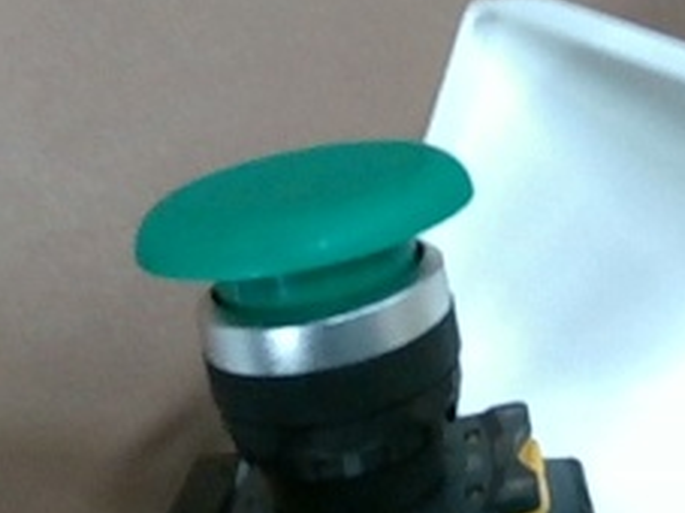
- How long would the round green cap be if I held it up to a ruler? Roughly is fine.
- 4 centimetres.
- At what distance from the camera does the round green cap appear? Roughly is fine.
- 13 centimetres.
